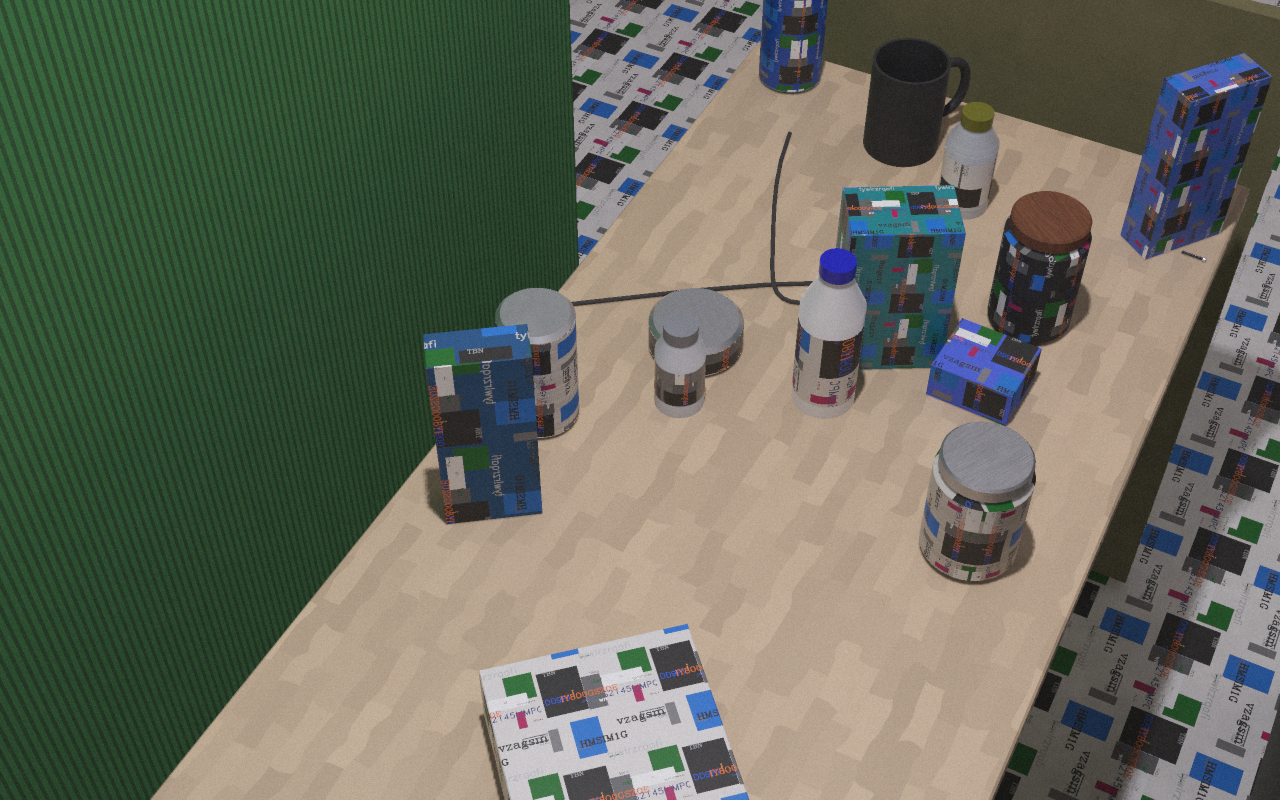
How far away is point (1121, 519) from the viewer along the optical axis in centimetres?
219.6

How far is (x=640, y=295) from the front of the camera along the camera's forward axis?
5.127 feet

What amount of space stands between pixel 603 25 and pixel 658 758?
220.0cm

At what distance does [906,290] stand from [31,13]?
2.369 feet

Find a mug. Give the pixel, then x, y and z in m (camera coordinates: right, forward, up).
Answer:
(910, 106), at (0.263, 1.640, 0.286)

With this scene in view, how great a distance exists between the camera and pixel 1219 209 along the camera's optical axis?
5.242ft

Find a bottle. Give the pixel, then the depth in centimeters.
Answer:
(829, 338), 139.1 centimeters

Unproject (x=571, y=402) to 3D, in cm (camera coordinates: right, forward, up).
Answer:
(-5.8, 143.2, -0.2)

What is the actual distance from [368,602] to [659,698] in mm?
268

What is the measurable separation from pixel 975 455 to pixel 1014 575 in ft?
0.409

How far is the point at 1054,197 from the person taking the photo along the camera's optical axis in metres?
1.473

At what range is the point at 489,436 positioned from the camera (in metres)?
1.312

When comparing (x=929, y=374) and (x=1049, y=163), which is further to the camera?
(x=1049, y=163)

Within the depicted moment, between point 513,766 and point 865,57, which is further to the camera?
point 865,57

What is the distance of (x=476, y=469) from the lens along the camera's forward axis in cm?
133.8

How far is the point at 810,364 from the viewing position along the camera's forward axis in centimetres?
142.2

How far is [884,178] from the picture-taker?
66.28 inches

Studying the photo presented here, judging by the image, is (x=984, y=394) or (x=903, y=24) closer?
(x=984, y=394)

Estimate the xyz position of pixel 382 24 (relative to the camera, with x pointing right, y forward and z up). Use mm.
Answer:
(-245, 1601, 357)
